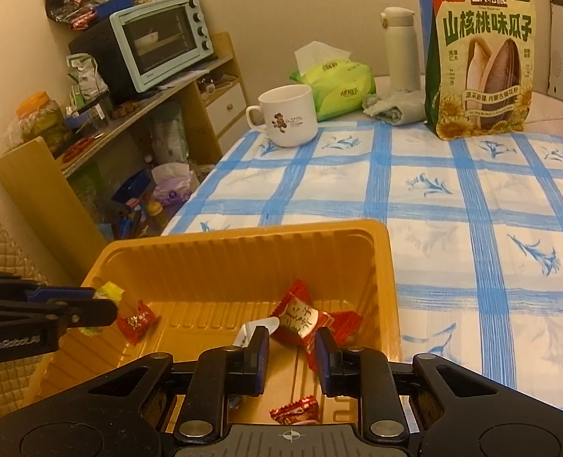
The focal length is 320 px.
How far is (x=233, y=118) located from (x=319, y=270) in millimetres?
1143

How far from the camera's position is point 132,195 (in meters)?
1.023

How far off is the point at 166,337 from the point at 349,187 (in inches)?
10.59

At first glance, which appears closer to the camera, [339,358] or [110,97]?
[339,358]

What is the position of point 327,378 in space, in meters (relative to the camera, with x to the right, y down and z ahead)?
(0.013, 0.044, 0.087)

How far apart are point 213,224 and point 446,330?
28.8cm

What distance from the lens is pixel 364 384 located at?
0.072 meters

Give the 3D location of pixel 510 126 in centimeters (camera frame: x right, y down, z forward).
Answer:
(38.2, -18.2, 43.1)

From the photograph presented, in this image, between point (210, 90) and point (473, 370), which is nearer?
point (473, 370)

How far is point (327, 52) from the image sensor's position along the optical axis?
1.771 ft

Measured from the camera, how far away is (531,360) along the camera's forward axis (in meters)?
0.182

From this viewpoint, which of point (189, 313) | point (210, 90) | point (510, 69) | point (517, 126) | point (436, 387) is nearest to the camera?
point (436, 387)

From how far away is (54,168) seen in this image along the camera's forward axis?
594 mm

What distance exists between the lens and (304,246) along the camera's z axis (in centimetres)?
25.7

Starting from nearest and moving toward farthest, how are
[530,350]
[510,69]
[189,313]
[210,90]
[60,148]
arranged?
[530,350]
[189,313]
[510,69]
[60,148]
[210,90]

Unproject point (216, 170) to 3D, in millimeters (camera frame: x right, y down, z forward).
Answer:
(-103, -93, 509)

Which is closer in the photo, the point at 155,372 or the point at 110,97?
the point at 155,372

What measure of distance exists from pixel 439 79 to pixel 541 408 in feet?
1.459

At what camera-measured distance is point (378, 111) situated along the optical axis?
50.9cm

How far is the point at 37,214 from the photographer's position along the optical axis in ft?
2.528

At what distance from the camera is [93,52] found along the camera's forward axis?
825 mm

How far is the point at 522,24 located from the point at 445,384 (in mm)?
525

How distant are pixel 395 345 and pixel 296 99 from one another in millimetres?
391
